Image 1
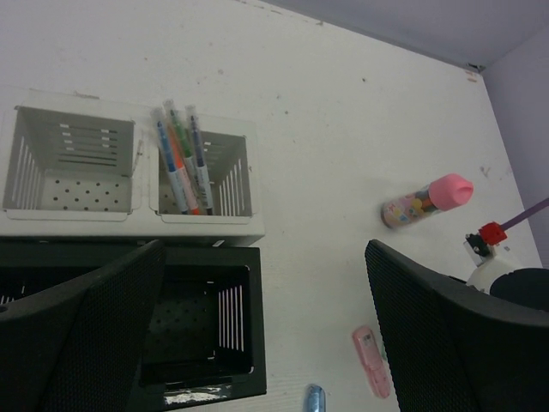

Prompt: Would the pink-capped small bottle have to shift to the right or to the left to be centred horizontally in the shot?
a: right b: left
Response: b

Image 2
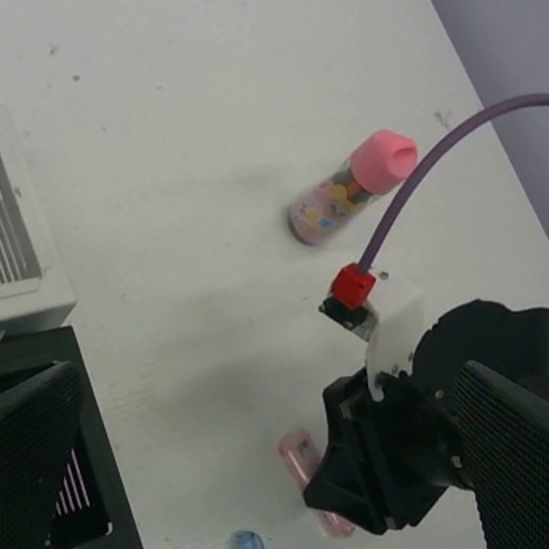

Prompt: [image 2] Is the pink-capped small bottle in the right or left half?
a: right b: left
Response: a

